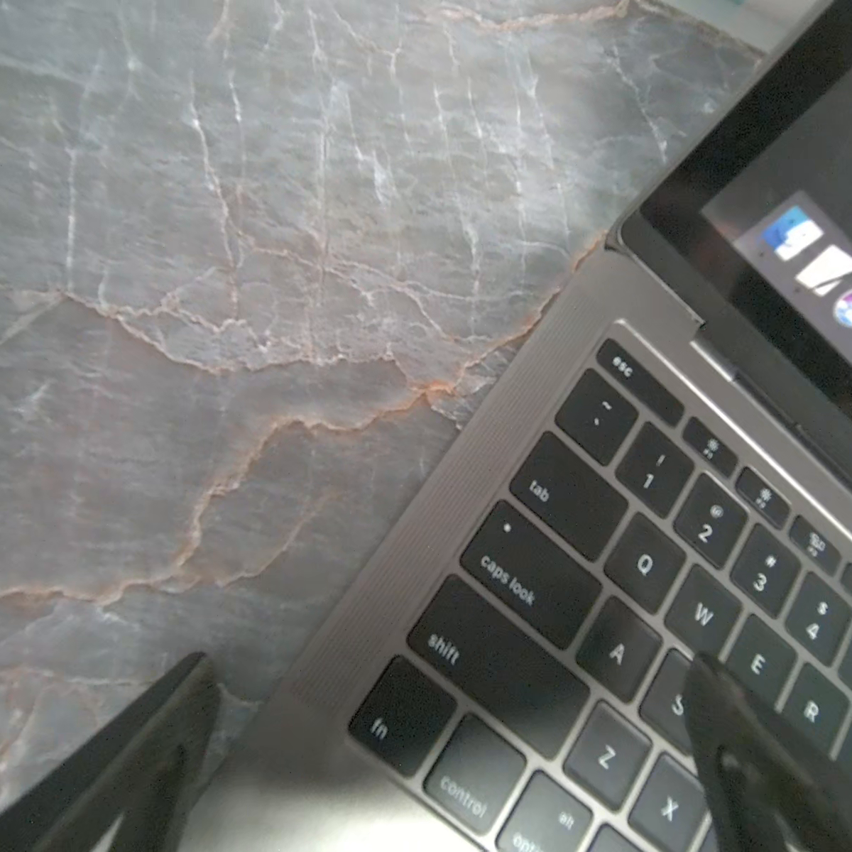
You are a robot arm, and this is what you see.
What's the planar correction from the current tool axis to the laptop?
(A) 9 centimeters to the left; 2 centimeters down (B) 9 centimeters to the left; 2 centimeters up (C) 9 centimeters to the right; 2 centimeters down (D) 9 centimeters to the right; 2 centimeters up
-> D
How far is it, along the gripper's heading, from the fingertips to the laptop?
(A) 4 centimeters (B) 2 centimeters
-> A
